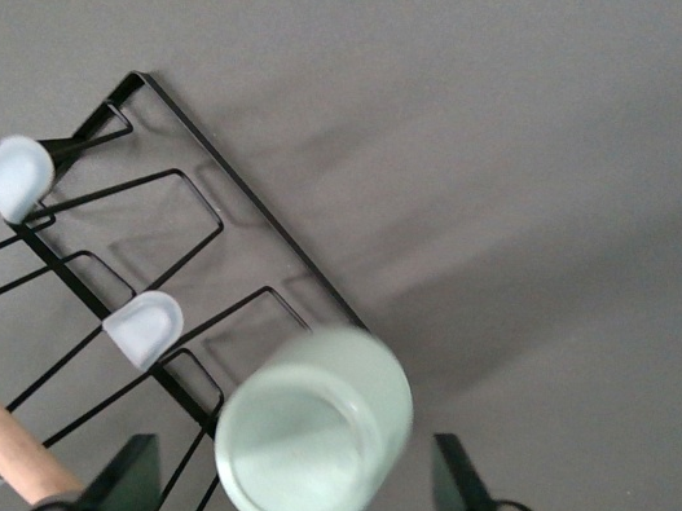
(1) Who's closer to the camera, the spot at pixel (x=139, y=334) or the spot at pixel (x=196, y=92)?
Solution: spot at pixel (x=139, y=334)
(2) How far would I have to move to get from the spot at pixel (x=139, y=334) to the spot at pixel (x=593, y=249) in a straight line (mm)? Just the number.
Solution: 256
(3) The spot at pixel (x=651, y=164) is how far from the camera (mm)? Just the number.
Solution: 284
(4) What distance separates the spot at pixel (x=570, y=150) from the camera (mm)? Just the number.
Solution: 285
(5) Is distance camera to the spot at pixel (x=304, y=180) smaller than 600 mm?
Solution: yes
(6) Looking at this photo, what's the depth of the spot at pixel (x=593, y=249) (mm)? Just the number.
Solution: 297
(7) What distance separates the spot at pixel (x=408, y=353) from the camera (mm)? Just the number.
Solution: 320
